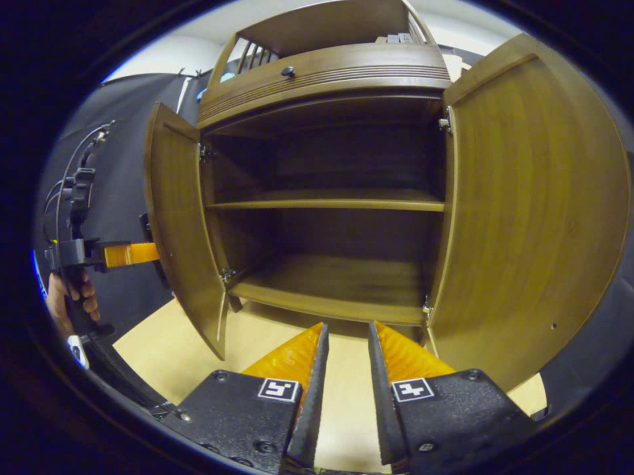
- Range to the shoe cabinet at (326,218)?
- From where the picture was taken, the shoe cabinet at (326,218) is about 0.710 m away.
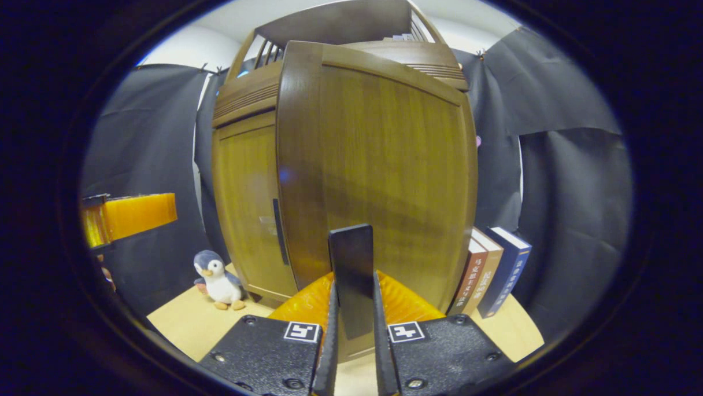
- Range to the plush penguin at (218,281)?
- From where the picture was taken, the plush penguin at (218,281) is about 0.406 m away.
